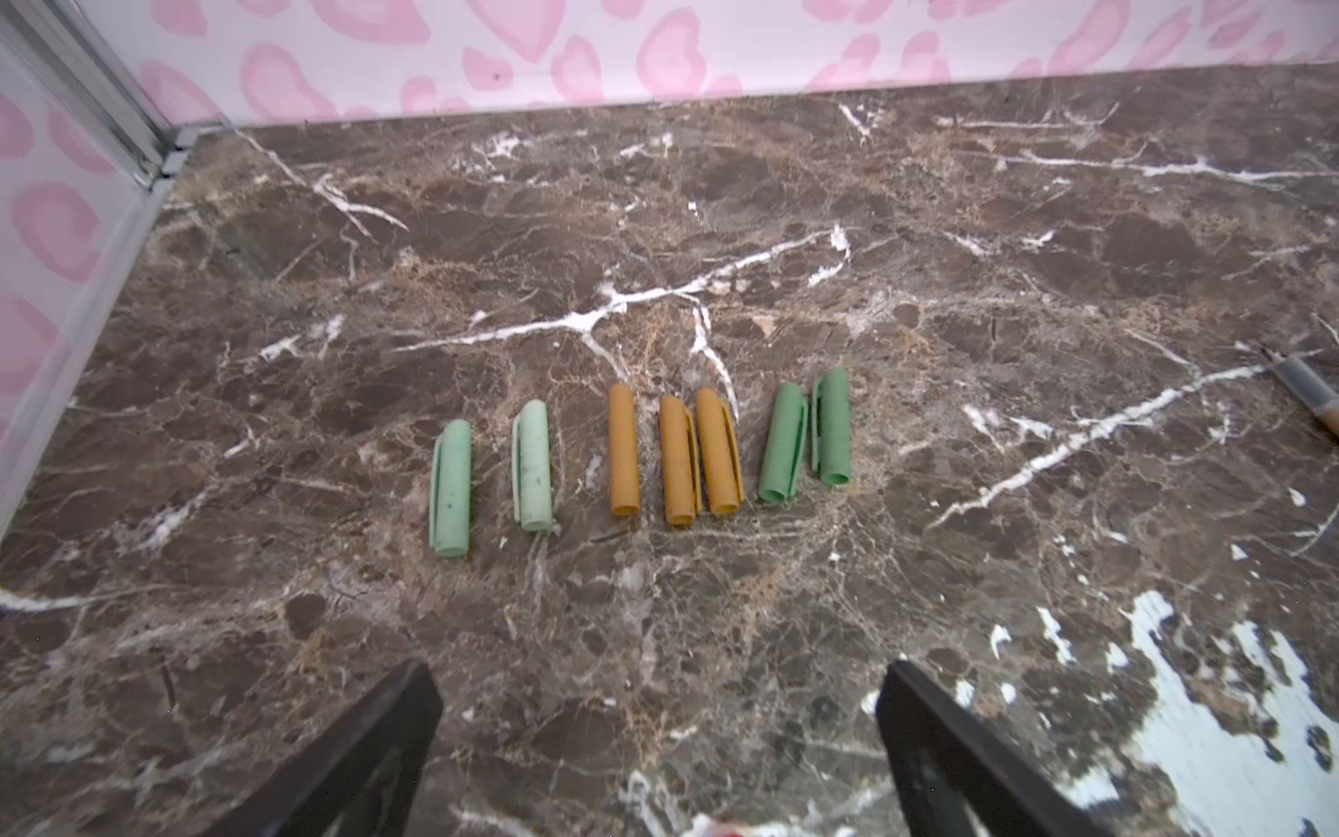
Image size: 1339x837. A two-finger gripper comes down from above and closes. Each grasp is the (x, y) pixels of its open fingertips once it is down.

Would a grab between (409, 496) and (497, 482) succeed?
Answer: Yes

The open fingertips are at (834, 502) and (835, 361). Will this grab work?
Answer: Yes

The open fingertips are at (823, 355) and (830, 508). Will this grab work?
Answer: Yes

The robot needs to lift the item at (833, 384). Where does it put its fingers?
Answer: [[817, 355], [840, 510]]

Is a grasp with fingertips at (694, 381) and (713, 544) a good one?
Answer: Yes

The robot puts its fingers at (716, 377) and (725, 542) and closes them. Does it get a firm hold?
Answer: Yes

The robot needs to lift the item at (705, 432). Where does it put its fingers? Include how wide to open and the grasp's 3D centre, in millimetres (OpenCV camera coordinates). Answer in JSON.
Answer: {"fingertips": [[663, 385], [741, 534]], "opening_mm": 80, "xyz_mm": [21, 17, 226]}

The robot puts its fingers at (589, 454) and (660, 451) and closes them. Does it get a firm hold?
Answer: Yes

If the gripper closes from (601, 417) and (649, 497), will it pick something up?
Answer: No

